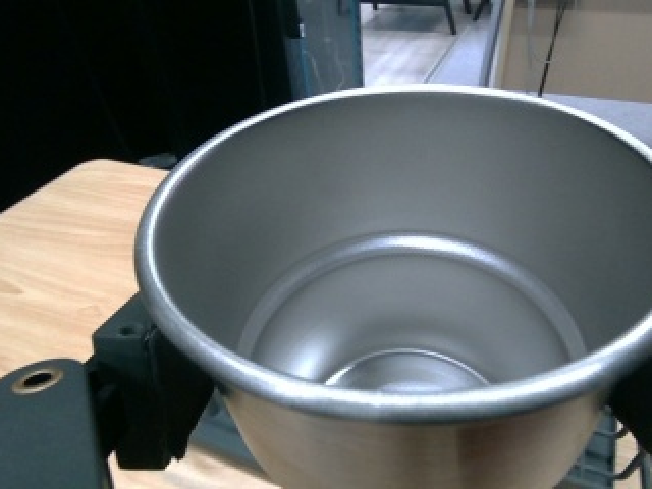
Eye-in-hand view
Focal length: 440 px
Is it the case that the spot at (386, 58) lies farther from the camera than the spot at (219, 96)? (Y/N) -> Y
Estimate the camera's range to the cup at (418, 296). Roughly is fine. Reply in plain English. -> The camera is 140 mm from the cup at (418, 296).
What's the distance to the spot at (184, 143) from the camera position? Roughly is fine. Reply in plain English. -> About 1528 mm from the camera.
